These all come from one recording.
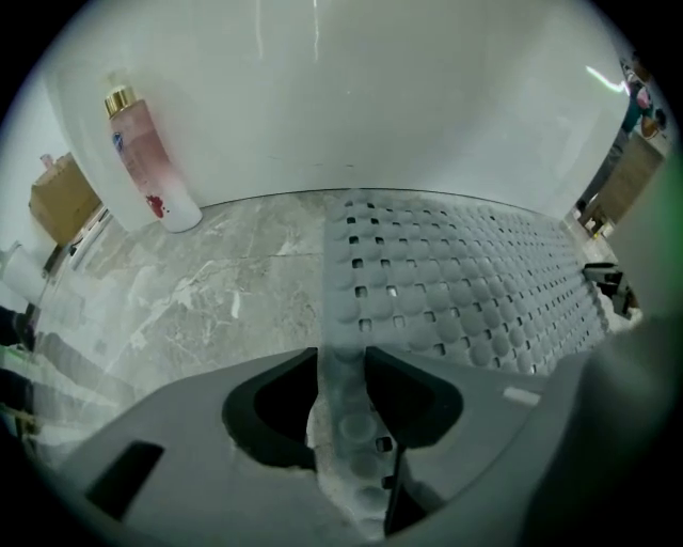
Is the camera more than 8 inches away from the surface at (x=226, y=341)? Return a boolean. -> False
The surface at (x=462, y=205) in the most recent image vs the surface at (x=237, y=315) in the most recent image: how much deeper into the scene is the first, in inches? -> 2.1
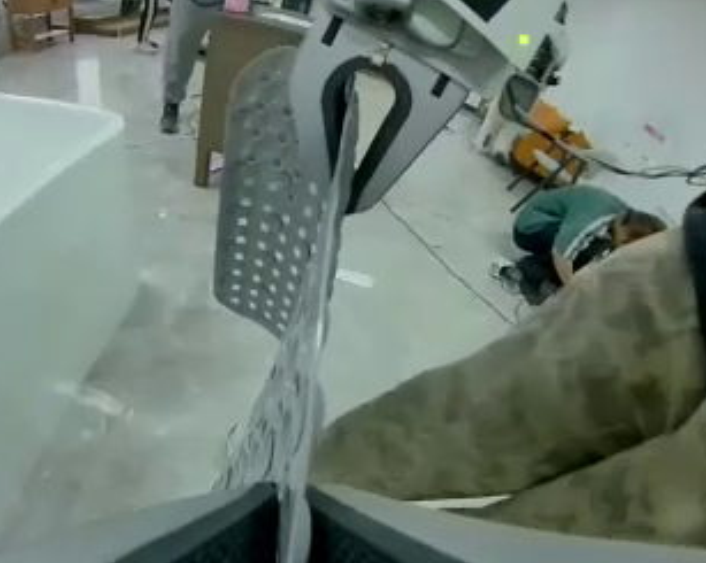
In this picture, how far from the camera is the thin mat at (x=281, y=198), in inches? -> 9.2
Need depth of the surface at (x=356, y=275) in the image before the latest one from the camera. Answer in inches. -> 5.1
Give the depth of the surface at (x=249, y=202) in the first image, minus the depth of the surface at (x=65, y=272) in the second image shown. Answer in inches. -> -14.0
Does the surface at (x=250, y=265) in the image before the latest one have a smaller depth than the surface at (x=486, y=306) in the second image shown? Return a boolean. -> True
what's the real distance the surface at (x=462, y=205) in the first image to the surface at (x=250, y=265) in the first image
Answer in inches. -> 10.5
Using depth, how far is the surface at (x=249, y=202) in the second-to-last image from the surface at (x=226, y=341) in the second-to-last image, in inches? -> 7.6
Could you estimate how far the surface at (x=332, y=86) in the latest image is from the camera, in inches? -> 7.4
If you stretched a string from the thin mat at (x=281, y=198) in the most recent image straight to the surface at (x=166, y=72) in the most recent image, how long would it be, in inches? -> 75.7
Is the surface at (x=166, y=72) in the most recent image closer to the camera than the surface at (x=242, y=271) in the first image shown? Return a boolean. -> False
